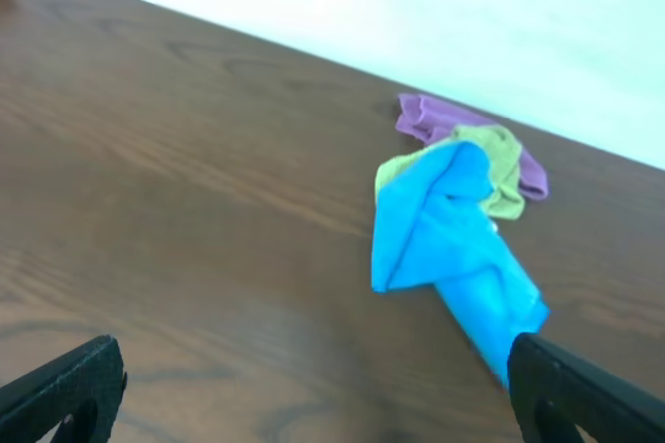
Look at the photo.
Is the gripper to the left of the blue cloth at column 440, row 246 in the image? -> Yes.
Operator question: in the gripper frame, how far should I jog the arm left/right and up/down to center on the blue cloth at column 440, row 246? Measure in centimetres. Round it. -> Right 13 cm, down 13 cm.
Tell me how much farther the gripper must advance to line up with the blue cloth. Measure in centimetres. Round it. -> Approximately 30 cm.
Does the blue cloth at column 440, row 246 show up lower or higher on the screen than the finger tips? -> Higher.
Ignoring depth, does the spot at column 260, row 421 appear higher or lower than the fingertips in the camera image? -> Lower.
